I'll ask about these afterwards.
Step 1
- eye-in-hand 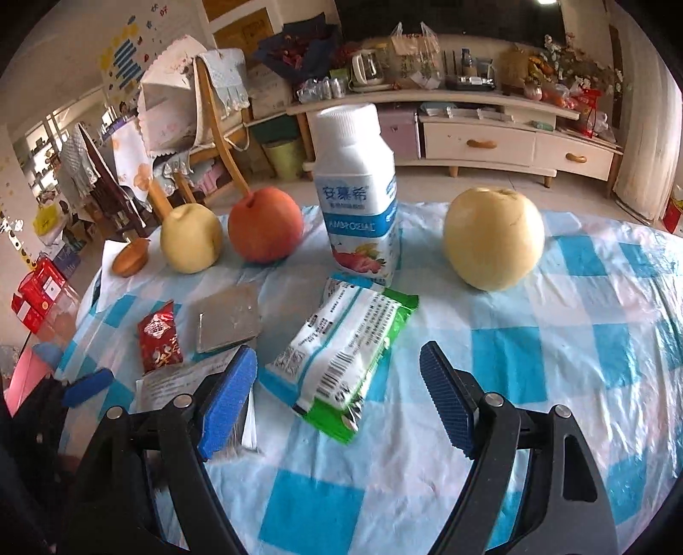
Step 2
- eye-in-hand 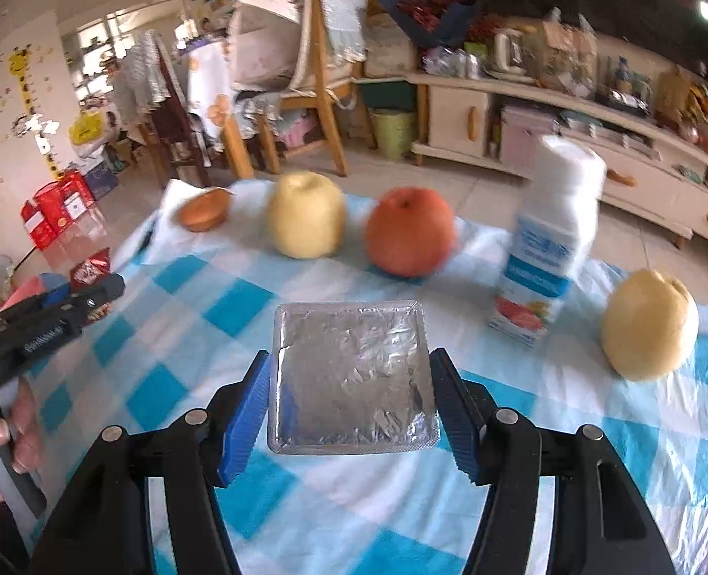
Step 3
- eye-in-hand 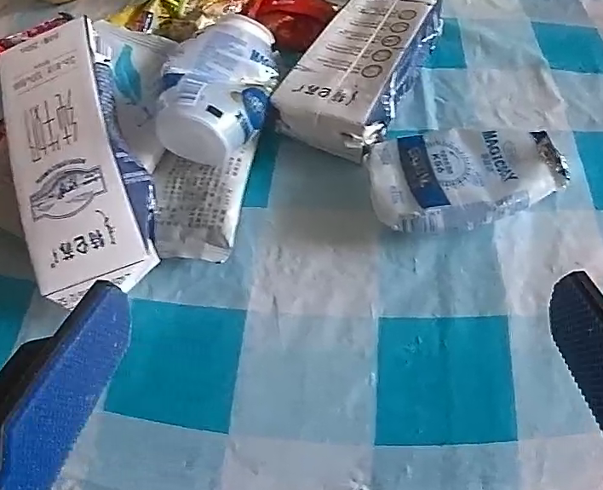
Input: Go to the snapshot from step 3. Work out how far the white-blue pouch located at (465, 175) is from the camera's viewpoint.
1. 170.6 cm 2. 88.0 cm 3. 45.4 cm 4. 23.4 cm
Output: 4
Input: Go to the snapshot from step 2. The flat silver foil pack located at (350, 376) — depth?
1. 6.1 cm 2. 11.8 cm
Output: 2
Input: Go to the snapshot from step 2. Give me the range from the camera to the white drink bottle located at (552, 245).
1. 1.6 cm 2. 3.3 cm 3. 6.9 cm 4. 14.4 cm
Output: 4
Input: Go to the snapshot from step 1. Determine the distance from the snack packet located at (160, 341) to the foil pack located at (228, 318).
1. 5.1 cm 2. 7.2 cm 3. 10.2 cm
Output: 2
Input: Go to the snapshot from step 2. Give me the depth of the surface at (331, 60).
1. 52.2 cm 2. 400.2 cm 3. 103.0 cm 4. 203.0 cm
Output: 3
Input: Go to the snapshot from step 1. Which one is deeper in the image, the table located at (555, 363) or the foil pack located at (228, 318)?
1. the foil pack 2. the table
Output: 1
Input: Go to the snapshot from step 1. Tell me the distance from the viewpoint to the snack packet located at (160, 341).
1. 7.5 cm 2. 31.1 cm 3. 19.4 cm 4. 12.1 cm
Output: 3
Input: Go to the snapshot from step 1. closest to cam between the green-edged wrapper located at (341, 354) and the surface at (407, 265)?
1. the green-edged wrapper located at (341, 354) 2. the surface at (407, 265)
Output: 1
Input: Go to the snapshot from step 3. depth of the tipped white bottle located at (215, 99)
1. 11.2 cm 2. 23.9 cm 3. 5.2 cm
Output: 2
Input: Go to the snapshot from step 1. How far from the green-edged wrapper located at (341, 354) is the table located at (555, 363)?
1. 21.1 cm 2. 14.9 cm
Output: 2
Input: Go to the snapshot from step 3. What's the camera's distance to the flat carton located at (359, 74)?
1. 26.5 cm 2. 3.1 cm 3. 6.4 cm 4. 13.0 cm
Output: 1
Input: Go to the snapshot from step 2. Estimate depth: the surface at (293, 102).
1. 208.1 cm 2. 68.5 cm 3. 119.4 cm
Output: 3
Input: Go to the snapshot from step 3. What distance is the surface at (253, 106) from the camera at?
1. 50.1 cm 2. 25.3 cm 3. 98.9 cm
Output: 2
